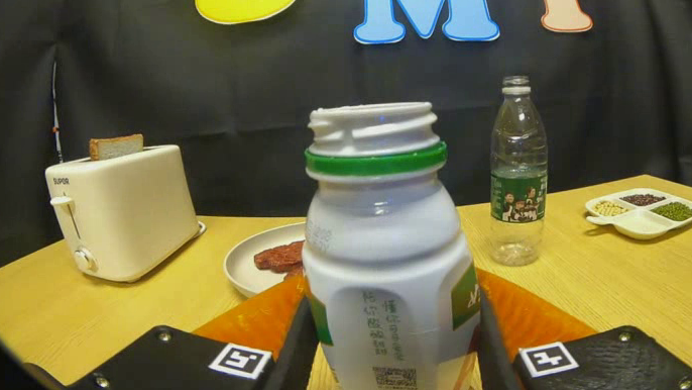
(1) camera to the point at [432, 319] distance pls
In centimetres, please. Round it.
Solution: Around 9cm.
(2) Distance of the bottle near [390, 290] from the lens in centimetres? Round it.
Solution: I'd say 9cm.
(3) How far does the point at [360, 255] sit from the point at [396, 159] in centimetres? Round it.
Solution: It comes to 3cm.
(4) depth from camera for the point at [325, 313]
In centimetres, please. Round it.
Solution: I'd estimate 10cm.
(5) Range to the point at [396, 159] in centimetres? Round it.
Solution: 8cm, roughly.
